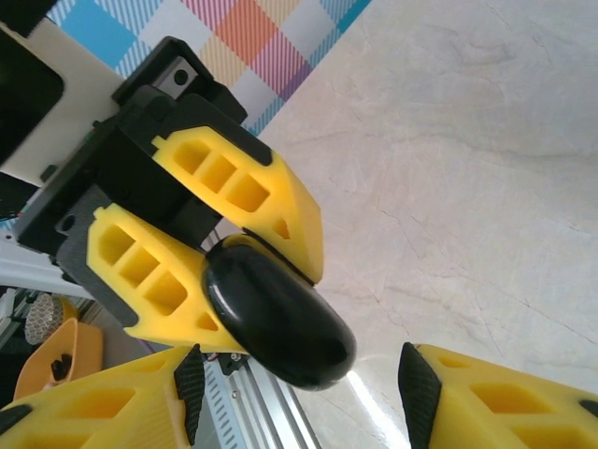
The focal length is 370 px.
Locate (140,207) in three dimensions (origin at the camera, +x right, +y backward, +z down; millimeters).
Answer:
(-60, -144, -7)

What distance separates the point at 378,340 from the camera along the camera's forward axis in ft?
1.31

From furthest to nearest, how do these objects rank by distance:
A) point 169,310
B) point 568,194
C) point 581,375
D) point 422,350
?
point 568,194
point 581,375
point 169,310
point 422,350

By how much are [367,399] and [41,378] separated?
0.79m

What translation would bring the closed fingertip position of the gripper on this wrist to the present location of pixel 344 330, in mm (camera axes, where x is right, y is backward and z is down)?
(11, -1, -8)

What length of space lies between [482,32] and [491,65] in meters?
0.06

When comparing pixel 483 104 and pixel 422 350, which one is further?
pixel 483 104

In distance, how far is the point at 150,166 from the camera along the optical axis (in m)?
0.14

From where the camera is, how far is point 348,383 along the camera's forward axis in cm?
40.0

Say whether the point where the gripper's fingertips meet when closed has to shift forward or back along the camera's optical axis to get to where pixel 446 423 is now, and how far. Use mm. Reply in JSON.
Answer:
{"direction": "back", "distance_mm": 27}

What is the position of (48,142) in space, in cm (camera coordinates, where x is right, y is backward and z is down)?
(-8.4, -12.3, -2.8)

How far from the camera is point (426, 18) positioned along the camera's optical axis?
1.803 ft

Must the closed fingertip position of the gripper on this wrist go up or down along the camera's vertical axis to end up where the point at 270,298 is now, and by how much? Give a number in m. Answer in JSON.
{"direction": "up", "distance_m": 0.017}

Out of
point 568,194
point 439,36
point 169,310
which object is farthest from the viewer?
point 439,36

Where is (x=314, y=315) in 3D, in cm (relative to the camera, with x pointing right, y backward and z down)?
(0.5, -9.1, 2.2)

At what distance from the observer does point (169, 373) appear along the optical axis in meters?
0.07

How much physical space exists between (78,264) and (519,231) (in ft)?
1.23

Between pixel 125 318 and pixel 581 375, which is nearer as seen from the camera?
pixel 125 318

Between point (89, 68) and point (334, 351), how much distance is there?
0.12 metres

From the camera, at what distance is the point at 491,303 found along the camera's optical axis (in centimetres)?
34.5

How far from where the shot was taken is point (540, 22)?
0.43 meters

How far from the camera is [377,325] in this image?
407mm

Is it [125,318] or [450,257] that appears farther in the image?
[450,257]

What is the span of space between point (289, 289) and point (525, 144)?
39.3 centimetres

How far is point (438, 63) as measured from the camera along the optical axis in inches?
19.70

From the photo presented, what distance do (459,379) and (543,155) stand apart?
384 mm

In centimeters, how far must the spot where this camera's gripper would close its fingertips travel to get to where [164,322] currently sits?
4.0
